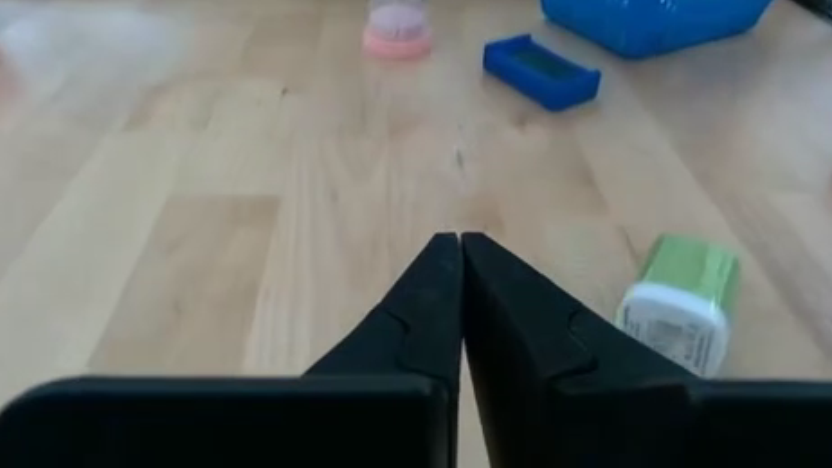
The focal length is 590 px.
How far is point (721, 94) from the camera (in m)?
0.33
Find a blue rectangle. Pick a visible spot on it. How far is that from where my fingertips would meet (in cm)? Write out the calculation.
Where the fingertips would meet: at (455, 251), depth ≈ 11.0 cm
Blue rectangle: at (550, 80), depth ≈ 31.1 cm
Forward = object depth - fingertip depth = 31.1 - 11.0 = 20.1 cm
Right of the fingertips ≈ 6.9 cm
Down from the fingertips ≈ -5.6 cm
Distance = √(forward² + right² + down²) = √(20.1² + 6.9² + (-5.6)²) = 22.0 cm
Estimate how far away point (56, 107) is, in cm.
30.7
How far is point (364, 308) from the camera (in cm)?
19.9
